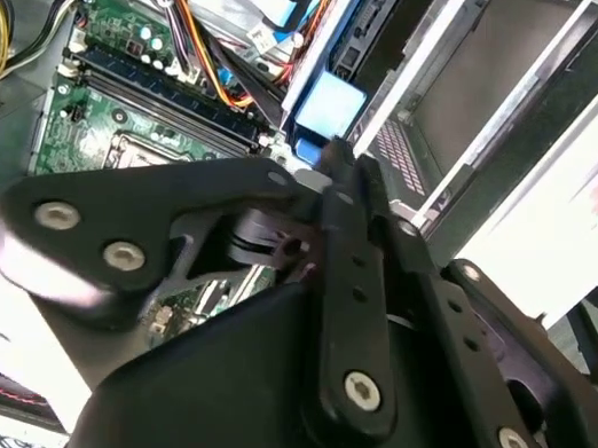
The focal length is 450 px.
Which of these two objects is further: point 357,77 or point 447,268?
point 357,77

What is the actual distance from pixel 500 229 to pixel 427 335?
365mm

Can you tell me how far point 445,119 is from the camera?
28.4 cm

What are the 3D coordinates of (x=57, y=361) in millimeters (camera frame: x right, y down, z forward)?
(-34, 20, 66)

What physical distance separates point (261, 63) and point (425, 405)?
9.90 inches

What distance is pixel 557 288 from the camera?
450 mm

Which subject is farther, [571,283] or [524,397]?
[571,283]

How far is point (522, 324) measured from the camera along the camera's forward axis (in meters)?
0.106

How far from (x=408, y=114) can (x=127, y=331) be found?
12.52 inches

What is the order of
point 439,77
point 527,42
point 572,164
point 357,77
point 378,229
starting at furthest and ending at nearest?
point 572,164 → point 439,77 → point 527,42 → point 357,77 → point 378,229

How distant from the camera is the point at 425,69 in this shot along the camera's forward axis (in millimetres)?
331

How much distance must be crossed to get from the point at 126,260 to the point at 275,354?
2.7 centimetres

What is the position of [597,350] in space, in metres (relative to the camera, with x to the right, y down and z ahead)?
(0.523, 0.221, 0.781)

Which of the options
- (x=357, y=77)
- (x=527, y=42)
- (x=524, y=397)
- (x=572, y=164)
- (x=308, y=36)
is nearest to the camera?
(x=524, y=397)

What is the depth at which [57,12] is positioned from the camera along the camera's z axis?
30.6cm

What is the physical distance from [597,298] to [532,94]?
818mm

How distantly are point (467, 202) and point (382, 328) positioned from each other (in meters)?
0.138

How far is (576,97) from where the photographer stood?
0.560 ft

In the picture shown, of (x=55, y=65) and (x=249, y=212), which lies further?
(x=55, y=65)

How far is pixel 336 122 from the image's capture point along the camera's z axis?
0.652 ft

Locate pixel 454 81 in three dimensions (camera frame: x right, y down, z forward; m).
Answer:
(0.104, -0.096, 0.297)

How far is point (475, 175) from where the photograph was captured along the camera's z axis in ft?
0.634

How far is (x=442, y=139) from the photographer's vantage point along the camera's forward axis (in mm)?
275
